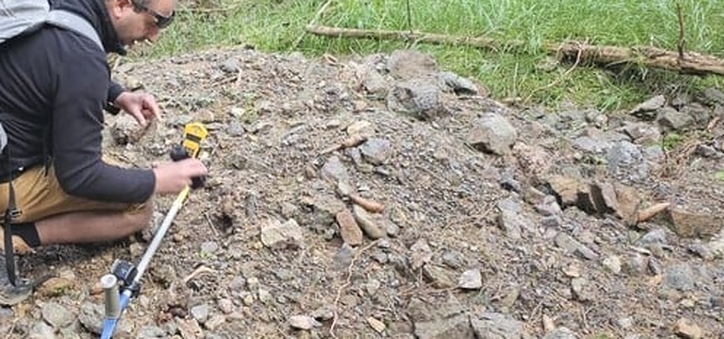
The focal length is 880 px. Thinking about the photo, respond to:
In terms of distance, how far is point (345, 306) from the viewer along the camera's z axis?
370 cm

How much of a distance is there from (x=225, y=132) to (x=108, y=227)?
1.11 m

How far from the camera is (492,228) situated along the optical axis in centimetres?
420

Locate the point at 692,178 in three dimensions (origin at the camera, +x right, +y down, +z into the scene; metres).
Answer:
(1.61, 0.04, 4.91)

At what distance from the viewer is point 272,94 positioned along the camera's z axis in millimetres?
5076

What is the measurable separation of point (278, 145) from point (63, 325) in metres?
1.54

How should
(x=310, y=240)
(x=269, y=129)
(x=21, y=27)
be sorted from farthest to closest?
(x=269, y=129) > (x=310, y=240) > (x=21, y=27)

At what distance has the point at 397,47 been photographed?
6.25 m

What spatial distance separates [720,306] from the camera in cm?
397

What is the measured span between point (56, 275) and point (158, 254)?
1.47ft

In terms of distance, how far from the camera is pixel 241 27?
289 inches

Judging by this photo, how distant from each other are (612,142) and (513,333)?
1860 mm

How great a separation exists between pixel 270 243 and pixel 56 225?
0.93 m

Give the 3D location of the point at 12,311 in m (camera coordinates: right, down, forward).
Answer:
(-1.40, 0.58, 3.35)

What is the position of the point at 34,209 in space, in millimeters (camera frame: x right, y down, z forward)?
(-1364, 173, 3488)

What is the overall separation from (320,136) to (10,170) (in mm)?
1709

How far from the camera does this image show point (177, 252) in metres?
3.76

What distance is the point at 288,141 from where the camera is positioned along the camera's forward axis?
4479 mm

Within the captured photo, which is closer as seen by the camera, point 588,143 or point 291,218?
point 291,218

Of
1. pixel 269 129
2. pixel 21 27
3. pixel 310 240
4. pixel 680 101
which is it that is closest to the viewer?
pixel 21 27

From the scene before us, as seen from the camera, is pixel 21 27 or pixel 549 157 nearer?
pixel 21 27

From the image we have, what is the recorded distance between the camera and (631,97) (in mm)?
5650

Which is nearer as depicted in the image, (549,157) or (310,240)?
(310,240)
